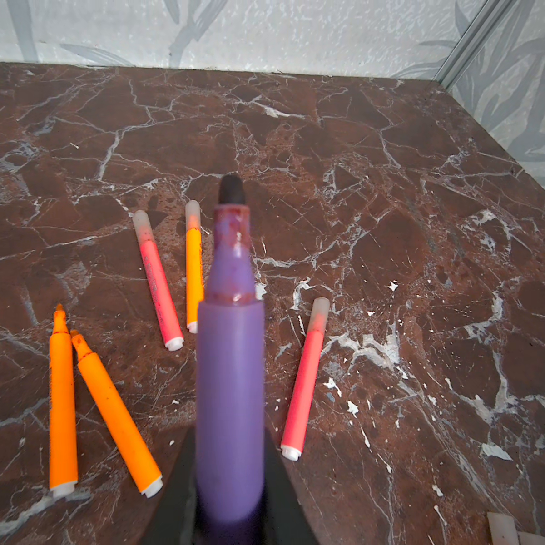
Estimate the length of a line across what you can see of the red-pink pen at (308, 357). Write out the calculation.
Actual span ≈ 13.2 cm
Endpoints: (289, 459), (320, 297)
Apparent span = sqrt((320 - 289)^2 + (459 - 297)^2) = 165 px
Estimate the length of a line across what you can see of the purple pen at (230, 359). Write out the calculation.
Actual span ≈ 1.4 cm
Endpoints: (196, 359), (263, 359)
Apparent span = 263 - 196 = 67 px
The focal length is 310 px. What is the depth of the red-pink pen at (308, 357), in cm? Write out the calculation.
Distance = focal length * actual span / apparent span = 310 * 13.2 / 165 = 24.8 cm
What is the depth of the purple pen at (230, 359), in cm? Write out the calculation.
Distance = focal length * actual span / apparent span = 310 * 1.4 / 67 = 6.5 cm
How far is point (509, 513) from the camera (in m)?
0.242
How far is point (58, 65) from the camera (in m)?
0.412
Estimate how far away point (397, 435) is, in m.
0.255
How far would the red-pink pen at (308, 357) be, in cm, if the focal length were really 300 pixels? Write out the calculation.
Distance = focal length * actual span / apparent span = 300 * 13.2 / 165 = 24.0 cm
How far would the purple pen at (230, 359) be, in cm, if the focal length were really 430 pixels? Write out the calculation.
Distance = focal length * actual span / apparent span = 430 * 1.4 / 67 = 9.0 cm
